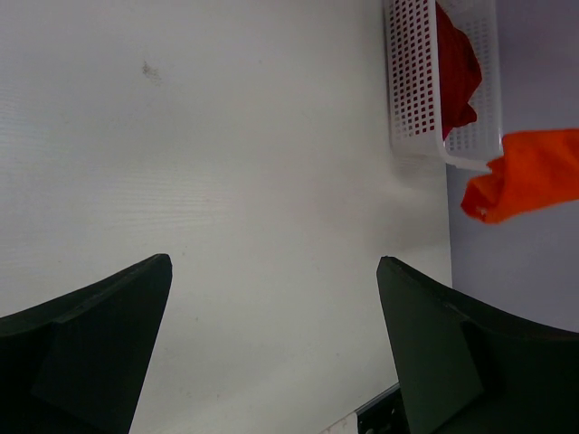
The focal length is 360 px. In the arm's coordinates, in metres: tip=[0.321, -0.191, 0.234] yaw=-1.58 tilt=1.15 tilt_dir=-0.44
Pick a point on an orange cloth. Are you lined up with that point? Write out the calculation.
Orange cloth: at (536, 175)
Spot straight below the gripper: (112, 258)
Gap right in the image: about 0.321 m
Gap up in the image: about 0.083 m
Image right, in the arm's axes = (cos(yaw), sin(yaw)) = (cos(-1.58), sin(-1.58)) = (-0.009, -1.000)
Image up, in the arm's axes = (-sin(yaw), cos(yaw)) = (1.000, -0.009)
Move = gap right * image right + gap up * image up = 0.321 * (-0.009, -1.000) + 0.083 * (1.000, -0.009) = (0.080, -0.322) m
New position = tip + move = (0.321, -0.191) + (0.080, -0.322) = (0.401, -0.513) m
Distance to move = sqrt(0.080^2 + (-0.322)^2) = 0.332 m
Lined up (within 0.02 m)? 0.332 >= 0.02, so no
